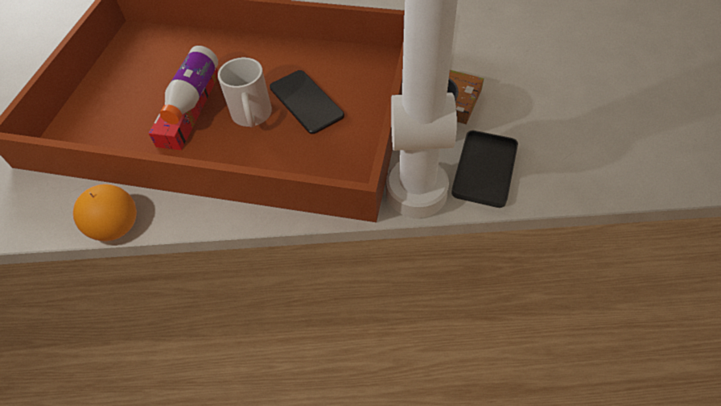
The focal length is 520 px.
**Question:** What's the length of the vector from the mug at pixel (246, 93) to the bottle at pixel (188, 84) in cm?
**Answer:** 9.4

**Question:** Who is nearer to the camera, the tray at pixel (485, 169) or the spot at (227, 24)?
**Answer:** tray at pixel (485, 169)

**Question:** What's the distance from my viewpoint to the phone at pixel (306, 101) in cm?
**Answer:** 88.9

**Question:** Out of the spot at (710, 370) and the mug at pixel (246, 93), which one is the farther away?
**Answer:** spot at (710, 370)

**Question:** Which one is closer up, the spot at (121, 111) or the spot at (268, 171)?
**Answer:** spot at (268, 171)

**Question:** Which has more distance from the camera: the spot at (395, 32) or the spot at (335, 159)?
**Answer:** spot at (395, 32)

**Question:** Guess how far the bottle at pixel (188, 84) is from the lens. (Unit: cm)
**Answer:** 81.9

